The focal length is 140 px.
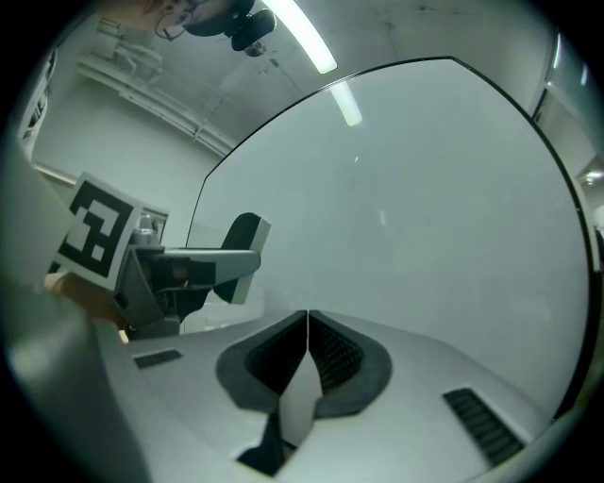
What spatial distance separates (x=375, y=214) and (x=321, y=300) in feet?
0.41

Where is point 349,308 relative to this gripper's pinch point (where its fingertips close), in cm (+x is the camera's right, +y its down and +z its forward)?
(5.9, 2.7, 4.6)

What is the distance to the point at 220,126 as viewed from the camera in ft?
5.20

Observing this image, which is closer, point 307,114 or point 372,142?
point 372,142

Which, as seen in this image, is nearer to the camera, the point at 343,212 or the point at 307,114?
the point at 343,212

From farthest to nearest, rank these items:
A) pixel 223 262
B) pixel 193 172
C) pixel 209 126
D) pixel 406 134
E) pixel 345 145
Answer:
1. pixel 193 172
2. pixel 209 126
3. pixel 345 145
4. pixel 406 134
5. pixel 223 262

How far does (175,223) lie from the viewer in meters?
1.32

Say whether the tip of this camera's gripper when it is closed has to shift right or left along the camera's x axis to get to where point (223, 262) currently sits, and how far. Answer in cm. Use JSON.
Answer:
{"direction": "left", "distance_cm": 6.5}

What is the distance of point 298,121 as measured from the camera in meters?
0.30

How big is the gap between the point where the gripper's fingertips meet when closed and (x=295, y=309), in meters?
0.10

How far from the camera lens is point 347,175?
0.629ft

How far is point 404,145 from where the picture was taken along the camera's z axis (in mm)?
152

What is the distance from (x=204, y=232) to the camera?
1.478 feet

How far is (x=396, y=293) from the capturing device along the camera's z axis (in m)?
0.13

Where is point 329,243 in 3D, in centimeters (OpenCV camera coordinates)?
(3.3, 0.5, 18.5)

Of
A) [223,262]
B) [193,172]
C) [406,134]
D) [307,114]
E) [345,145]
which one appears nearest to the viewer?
[223,262]

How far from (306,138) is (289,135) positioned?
69 mm

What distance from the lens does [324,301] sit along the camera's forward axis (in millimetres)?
171

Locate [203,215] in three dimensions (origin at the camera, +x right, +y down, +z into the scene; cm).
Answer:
(-40.8, -10.0, 50.3)

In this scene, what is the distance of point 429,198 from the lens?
0.418 ft

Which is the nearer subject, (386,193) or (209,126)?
(386,193)

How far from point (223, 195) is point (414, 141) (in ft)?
1.66

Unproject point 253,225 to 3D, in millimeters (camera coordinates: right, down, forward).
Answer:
(-59, -17, 159)

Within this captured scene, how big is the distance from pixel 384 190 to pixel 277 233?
0.571 ft

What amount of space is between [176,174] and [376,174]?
6.905 ft

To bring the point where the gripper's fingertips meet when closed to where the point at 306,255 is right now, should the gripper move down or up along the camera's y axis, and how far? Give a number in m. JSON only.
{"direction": "up", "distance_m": 0.032}

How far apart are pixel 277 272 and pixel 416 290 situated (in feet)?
0.61
